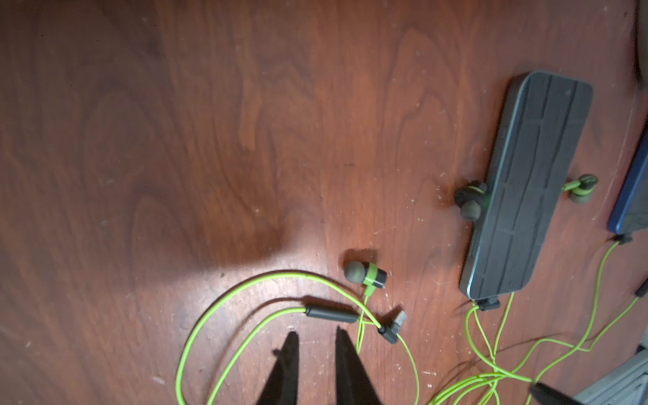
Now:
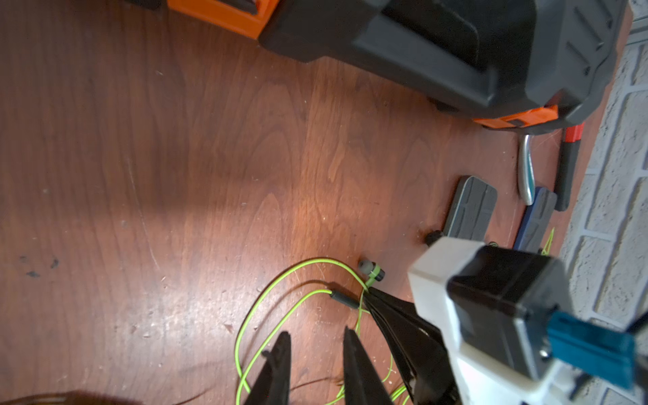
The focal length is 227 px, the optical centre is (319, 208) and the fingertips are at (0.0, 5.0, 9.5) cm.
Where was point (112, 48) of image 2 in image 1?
out of view
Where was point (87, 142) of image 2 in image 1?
out of view
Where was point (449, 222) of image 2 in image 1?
[496, 163]
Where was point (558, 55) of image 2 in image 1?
out of view
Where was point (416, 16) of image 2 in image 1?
out of view
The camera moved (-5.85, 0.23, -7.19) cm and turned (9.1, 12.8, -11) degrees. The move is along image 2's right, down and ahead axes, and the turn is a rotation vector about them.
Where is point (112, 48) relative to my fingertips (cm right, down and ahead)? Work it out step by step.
Match in image 1: out of view, so can't triangulate
Estimated depth ~ 10.2 cm
Right of the camera ~ -9.3 cm
Down from the camera ~ -6.8 cm
From the fingertips = (right, down, depth) - fingertips = (-9.3, -6.8, 10.2) - (0.0, 5.0, 9.5) = (-9.3, -11.8, 0.7) cm
Between the fingers? no
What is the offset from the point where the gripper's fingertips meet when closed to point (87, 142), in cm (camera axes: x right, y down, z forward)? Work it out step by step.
Match in image 1: out of view, so can't triangulate
Estimated depth ~ 10.4 cm
Right of the camera ~ -10.6 cm
Down from the camera ~ -2.8 cm
From the fingertips = (right, down, depth) - fingertips = (-10.6, -2.8, 10.4) - (0.0, 5.0, 9.5) = (-10.6, -7.8, 0.9) cm
Between the fingers? no
